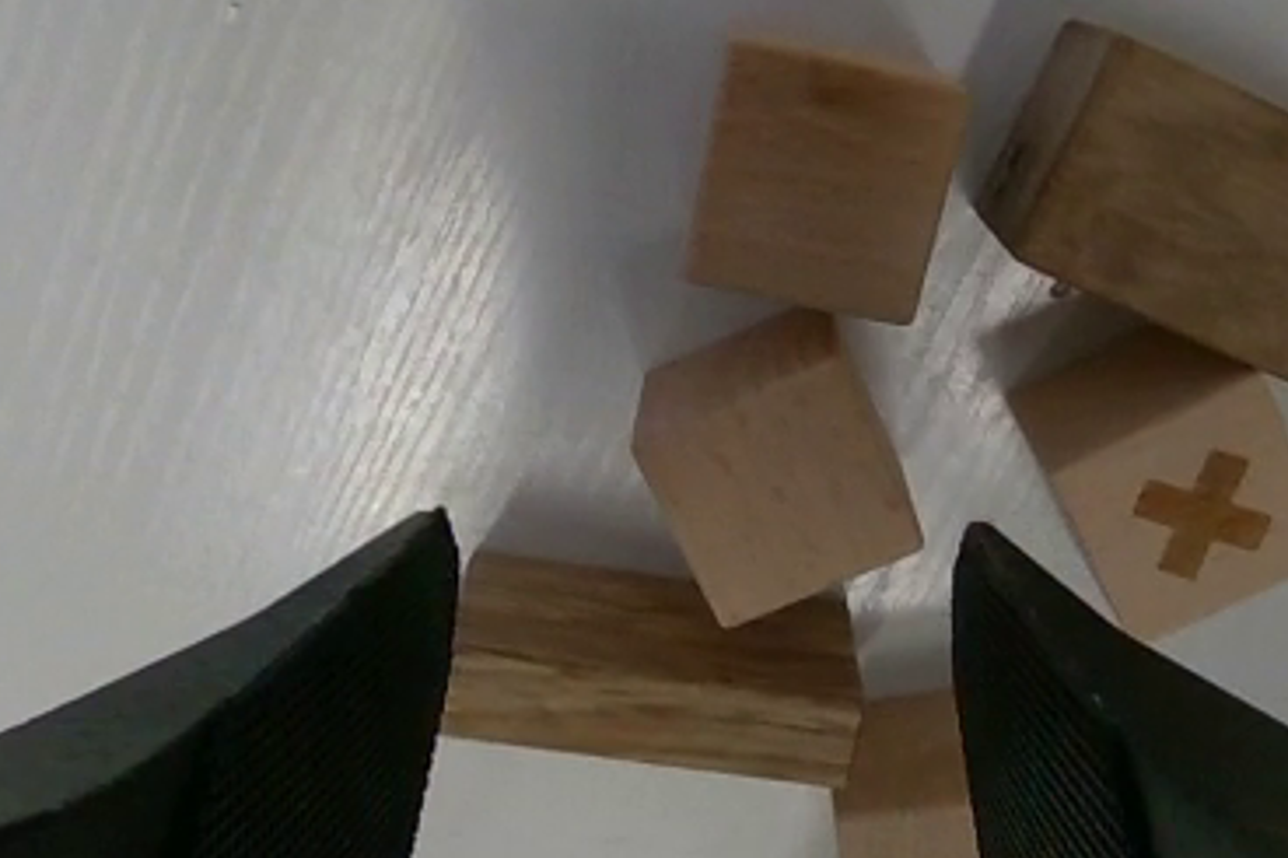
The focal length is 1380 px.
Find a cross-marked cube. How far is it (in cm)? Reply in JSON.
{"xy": [1177, 474], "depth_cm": 17.8}
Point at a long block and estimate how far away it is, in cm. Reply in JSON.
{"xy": [1254, 222], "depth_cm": 16.8}
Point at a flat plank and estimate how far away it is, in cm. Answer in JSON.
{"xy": [656, 663], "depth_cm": 19.0}
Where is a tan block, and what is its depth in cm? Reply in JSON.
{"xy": [904, 835], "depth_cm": 19.7}
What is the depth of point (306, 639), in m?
0.105
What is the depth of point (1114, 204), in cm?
16.7
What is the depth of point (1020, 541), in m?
0.213
